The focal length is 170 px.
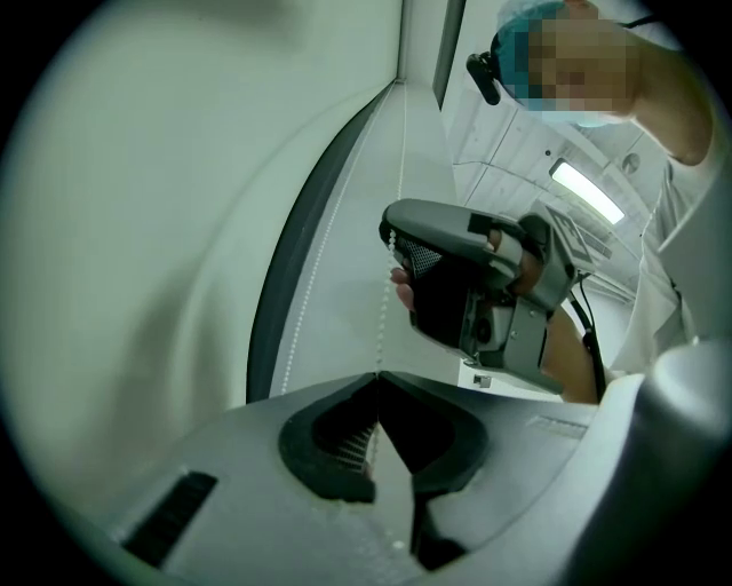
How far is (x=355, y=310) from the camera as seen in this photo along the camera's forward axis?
222 millimetres

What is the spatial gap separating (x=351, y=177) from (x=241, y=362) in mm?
353

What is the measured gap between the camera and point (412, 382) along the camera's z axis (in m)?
0.089

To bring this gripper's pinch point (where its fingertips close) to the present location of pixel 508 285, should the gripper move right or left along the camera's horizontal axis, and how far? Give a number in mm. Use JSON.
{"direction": "right", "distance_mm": 101}

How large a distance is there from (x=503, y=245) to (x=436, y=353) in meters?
0.148

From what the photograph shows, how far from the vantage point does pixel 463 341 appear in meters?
0.126

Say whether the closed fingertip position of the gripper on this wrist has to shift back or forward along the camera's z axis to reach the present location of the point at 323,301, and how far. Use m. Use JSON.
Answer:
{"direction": "forward", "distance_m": 0.117}

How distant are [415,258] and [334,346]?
0.474 ft

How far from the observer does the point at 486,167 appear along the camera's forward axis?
117.1 cm

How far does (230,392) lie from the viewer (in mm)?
146

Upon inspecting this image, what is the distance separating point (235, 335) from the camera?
0.520 ft

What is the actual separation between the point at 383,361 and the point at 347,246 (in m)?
0.168

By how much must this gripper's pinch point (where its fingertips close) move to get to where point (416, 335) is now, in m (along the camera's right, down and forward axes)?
(0.051, 0.002, 0.099)

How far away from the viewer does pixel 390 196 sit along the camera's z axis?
283 mm

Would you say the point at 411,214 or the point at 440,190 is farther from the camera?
the point at 440,190

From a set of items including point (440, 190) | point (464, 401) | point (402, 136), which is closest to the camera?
point (464, 401)

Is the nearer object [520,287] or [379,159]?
[520,287]

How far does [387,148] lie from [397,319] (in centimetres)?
39.2

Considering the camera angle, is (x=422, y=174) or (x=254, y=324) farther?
(x=422, y=174)

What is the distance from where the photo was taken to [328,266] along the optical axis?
0.243 m

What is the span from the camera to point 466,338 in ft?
0.415

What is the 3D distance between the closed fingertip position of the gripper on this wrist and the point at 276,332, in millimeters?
150

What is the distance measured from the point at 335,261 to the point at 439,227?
16.7 cm

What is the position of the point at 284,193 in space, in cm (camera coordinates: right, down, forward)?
(-11.8, -13.5, 20.5)

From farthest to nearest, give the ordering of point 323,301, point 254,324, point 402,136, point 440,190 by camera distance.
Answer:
point 402,136 → point 440,190 → point 323,301 → point 254,324

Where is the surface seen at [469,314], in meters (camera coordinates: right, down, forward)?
(0.081, 0.018, 0.129)

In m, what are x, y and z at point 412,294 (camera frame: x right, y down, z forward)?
(0.035, 0.002, 0.142)
